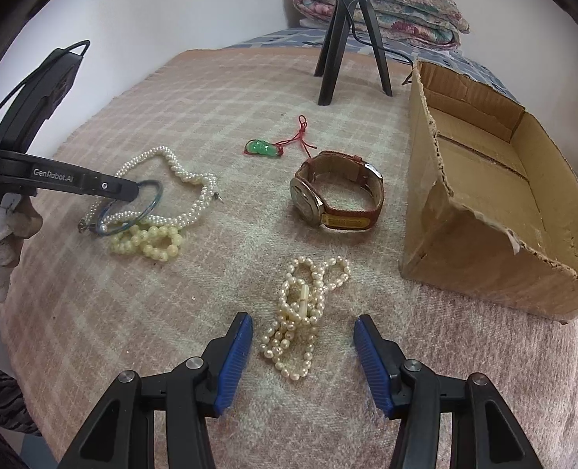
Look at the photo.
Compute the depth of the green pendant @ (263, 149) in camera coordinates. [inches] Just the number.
7.5

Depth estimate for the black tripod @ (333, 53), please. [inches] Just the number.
8.5

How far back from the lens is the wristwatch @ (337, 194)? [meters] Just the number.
0.162

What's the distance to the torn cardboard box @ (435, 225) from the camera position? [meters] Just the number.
0.085

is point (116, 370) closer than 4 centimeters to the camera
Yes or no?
No.

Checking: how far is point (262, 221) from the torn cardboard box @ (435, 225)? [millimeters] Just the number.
102

